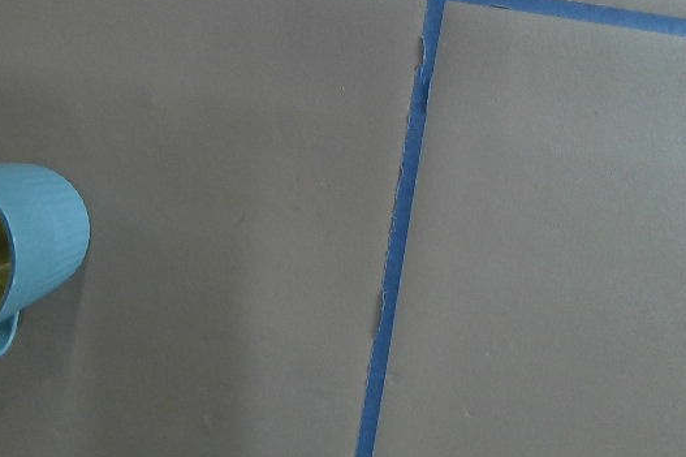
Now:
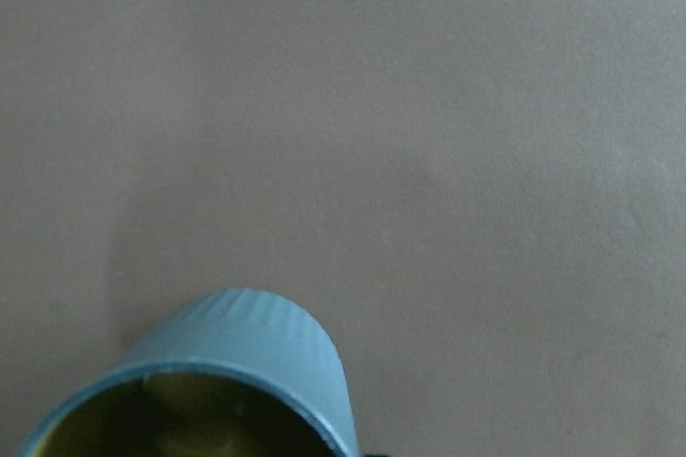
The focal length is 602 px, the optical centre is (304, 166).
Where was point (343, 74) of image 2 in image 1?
[98, 34]
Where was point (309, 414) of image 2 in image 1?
[8, 214]
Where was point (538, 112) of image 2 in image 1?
[223, 63]
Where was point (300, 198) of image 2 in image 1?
[69, 112]
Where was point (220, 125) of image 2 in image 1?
[19, 64]
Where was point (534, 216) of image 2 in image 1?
[217, 130]
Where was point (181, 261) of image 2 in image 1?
out of view
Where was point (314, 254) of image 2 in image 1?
[77, 148]
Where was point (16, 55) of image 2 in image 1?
out of view
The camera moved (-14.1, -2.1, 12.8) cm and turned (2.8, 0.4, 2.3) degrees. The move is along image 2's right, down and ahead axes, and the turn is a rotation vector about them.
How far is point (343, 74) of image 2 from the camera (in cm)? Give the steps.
Same point in image 1: (98, 34)
Lens distortion: small
With the camera's turn undone = (98, 34) rotated by (-2.8, -0.4, -2.3) degrees = (91, 73)
Disparity in x = 91 - 343 = -252 px
Pixels from centre = 91 - 304 = -213 px
Depth = (focal length * move right - pixels from centre * move ahead) / disparity = (602 * (-14.1) - (-213) * 12.8) / (-252) = (-8488.2 - (-2726.4)) / (-252) = -5761.8 / (-252) = 22.9 cm
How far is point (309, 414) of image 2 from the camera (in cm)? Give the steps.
Same point in image 1: (8, 214)
Lens distortion: small
With the camera's turn undone = (8, 214) rotated by (-2.8, -0.4, -2.3) degrees = (4, 256)
Disparity in x = 4 - 309 = -305 px
Pixels from centre = 4 - 304 = -300 px
Depth = (focal length * move right - pixels from centre * move ahead) / disparity = (602 * (-14.1) - (-300) * 12.8) / (-305) = (-8488.2 - (-3840)) / (-305) = -4648.2 / (-305) = 15.2 cm
